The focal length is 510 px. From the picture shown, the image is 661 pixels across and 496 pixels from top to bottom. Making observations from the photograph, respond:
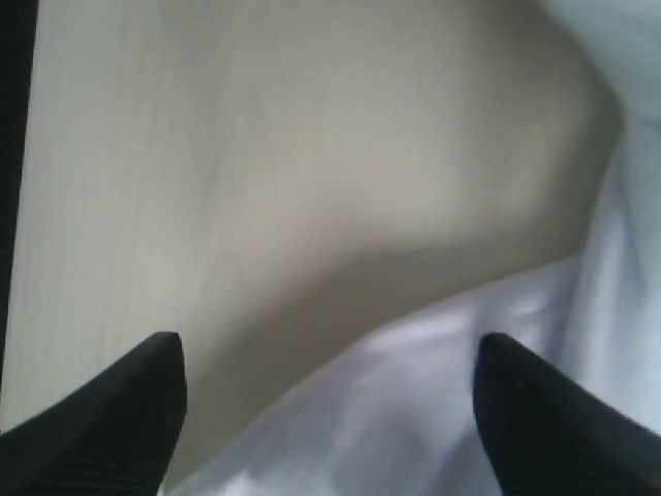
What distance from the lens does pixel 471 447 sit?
0.14 m

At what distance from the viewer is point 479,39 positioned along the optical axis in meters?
0.14

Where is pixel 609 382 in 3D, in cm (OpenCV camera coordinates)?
(6.9, 3.7, 12.6)

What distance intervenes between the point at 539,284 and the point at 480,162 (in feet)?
0.12

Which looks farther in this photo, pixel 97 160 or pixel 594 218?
pixel 97 160

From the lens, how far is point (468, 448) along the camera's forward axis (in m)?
0.14

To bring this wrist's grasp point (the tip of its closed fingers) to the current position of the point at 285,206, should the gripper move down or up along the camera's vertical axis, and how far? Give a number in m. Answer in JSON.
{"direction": "up", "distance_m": 0.039}

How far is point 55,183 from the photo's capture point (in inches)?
6.16

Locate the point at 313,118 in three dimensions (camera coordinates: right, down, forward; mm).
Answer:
(-4, -33, 148)

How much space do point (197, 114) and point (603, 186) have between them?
115 millimetres

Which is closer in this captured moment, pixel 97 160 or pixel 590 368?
pixel 590 368

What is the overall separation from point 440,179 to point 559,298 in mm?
44

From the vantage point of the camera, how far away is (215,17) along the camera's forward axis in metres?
0.15

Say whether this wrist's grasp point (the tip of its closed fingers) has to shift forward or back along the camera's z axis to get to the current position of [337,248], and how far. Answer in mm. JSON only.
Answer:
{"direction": "forward", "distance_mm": 25}

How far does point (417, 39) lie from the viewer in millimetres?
145

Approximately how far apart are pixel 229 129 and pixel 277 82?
0.02m

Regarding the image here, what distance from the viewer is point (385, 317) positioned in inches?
5.60

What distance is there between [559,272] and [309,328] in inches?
2.70

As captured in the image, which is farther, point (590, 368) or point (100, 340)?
point (100, 340)

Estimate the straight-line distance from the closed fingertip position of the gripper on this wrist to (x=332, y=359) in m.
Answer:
0.02

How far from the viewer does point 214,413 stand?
0.15 meters

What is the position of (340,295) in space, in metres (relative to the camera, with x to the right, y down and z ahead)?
(0.003, 0.018, 0.144)

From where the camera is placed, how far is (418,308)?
0.463ft

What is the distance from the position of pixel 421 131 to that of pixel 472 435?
0.272 feet

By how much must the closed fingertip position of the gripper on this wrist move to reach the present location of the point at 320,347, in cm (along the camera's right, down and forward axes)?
(-0.2, 0.1, 2.4)
